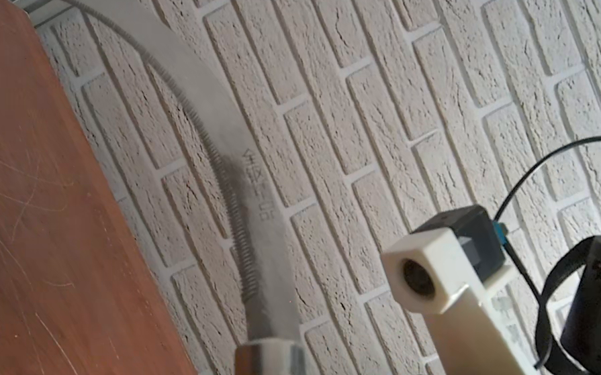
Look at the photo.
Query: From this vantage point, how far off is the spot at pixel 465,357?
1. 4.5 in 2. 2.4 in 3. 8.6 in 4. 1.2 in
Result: 3
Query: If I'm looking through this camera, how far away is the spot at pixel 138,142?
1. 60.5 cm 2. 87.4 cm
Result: 1
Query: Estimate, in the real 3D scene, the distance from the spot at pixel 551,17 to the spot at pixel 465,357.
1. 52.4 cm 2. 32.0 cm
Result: 1
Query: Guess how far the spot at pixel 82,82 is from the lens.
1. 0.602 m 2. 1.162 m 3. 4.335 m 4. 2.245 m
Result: 1
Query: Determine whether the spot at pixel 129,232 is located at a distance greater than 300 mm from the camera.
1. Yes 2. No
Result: 1
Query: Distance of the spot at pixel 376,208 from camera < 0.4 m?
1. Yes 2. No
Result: 2
